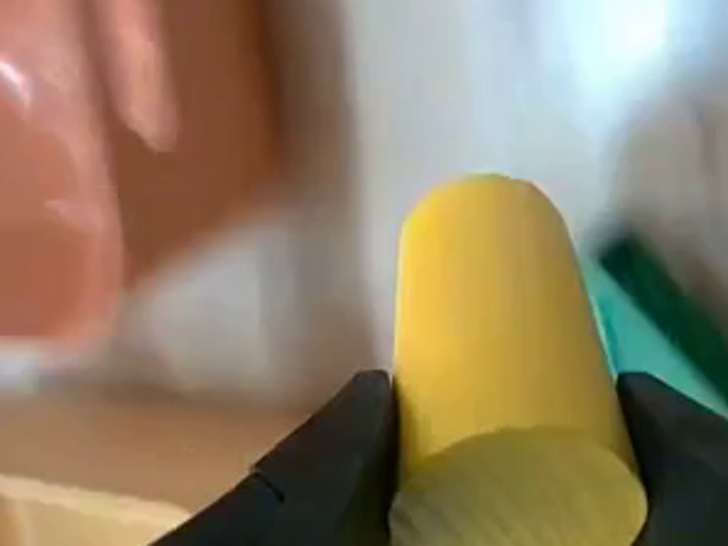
i need the depth for the green block at (677, 326)
=> Around 18.2 cm.
camera to the yellow cylinder block at (489, 326) distance pls
=> Roughly 9.3 cm.
How far back is the spot at pixel (133, 486) relative to the spot at pixel (454, 466), as seen by the camera?
=> by 12.8 cm
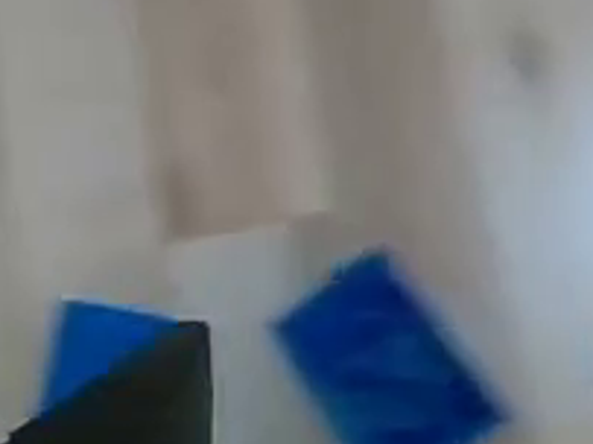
i need the depth for the blue block at (384, 369)
=> Around 21.1 cm.
camera to the spot at pixel (366, 322) distance pls
=> Roughly 21.4 cm.
